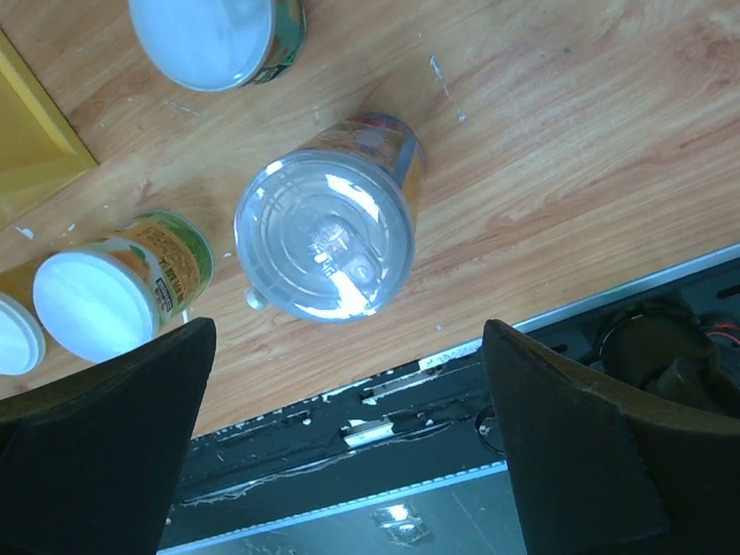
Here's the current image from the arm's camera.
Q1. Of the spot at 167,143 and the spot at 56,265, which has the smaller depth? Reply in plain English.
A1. It's the spot at 56,265.

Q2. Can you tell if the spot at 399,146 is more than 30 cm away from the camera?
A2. no

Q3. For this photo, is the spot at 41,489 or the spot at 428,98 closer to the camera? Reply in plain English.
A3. That would be the spot at 41,489.

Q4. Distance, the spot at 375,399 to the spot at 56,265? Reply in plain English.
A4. My estimate is 24.3 cm.

